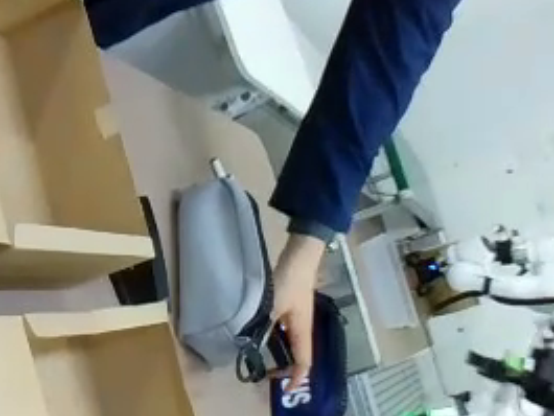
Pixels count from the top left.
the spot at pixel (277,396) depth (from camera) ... 956 millimeters.
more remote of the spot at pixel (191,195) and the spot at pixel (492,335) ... The spot at pixel (492,335).
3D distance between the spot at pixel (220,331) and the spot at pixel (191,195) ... 166 millimeters.
